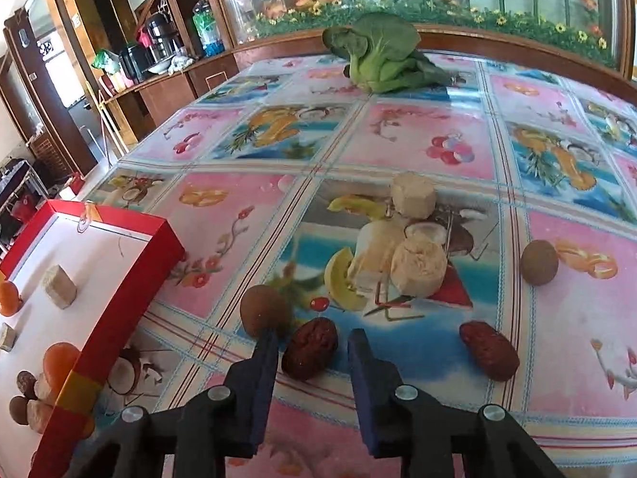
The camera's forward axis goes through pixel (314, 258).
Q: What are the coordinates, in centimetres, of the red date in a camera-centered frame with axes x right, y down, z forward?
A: (-0.1, 3.6, 11.6)
